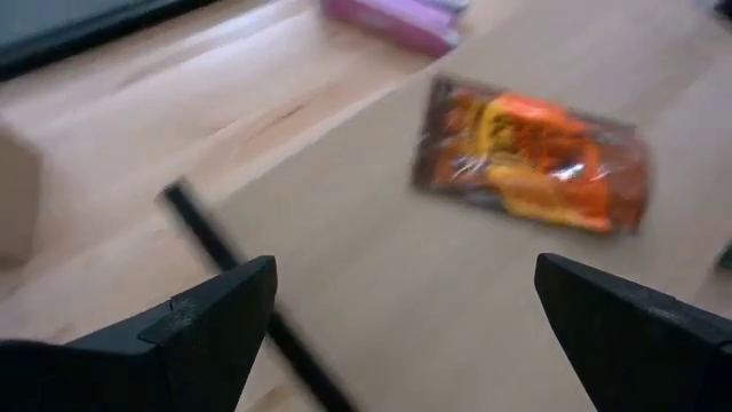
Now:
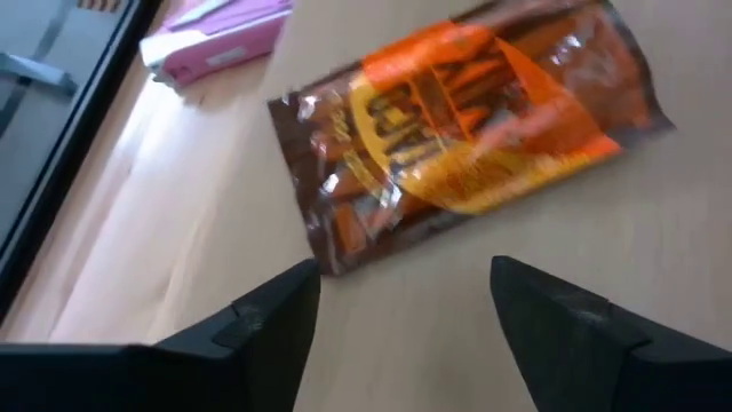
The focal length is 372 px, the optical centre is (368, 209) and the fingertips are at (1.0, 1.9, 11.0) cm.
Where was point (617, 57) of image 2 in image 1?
[636, 188]
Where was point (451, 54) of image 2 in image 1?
[558, 126]
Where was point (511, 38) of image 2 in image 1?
[593, 142]
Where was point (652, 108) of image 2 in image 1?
[636, 222]
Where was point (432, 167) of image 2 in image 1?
[511, 172]
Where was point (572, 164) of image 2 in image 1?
[582, 223]
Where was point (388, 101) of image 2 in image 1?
[509, 121]
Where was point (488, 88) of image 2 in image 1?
[567, 155]
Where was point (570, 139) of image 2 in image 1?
[590, 209]
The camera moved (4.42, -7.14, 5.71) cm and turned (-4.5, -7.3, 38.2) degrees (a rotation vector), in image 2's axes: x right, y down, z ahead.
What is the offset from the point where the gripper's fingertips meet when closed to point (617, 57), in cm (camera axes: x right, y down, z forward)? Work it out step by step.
Match in image 1: (636, 188)
Lens distortion: small
With the camera's turn undone = (636, 188) rotated by (4.5, 7.3, -38.2) degrees = (628, -42)
Shift in y = -42 - 57 = -99 px
Pixels from centre = -42 - 209 = -251 px
Depth = (focal length · move down - pixels from centre · move ahead) / shift = (372 · (-7.14) - (-251) · 5.71) / (-99) = (-2656.08 - (-1433.21)) / (-99) = -1222.87 / (-99) = 12.4 cm
Right of the camera = (x - centre x) · depth / focal length = (617 - 368) · 12.4 / 372 = 8.3 cm
Down from the camera = (y - centre y) · depth / focal length = (57 - 209) · 12.4 / 372 = -5.1 cm
From the fingertips = (right, down, depth) - fingertips = (8.3, -5.1, 12.4) - (1.0, 1.9, 11.0) = (7.3, -7.0, 1.4) cm
Would closing now pinch that exact spot? no
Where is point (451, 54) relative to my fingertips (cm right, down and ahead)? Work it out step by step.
Match in image 1: (558, 126)
Lens distortion: small
With the camera's turn undone = (558, 126) rotated by (4.5, 7.3, -38.2) degrees = (512, -37)
Shift in y = -37 - 54 = -91 px
Pixels from centre = -37 - 209 = -246 px
Depth = (focal length · move down - pixels from centre · move ahead) / shift = (372 · (-7.14) - (-246) · 5.71) / (-91) = (-2656.08 - (-1404.66)) / (-91) = -1251.42 / (-91) = 13.8 cm
Right of the camera = (x - centre x) · depth / focal length = (451 - 368) · 13.8 / 372 = 3.1 cm
Down from the camera = (y - centre y) · depth / focal length = (54 - 209) · 13.8 / 372 = -5.8 cm
From the fingertips = (right, down, depth) - fingertips = (3.1, -5.8, 13.8) - (1.0, 1.9, 11.0) = (2.1, -7.7, 2.8) cm
Would closing now pinch that exact spot? no
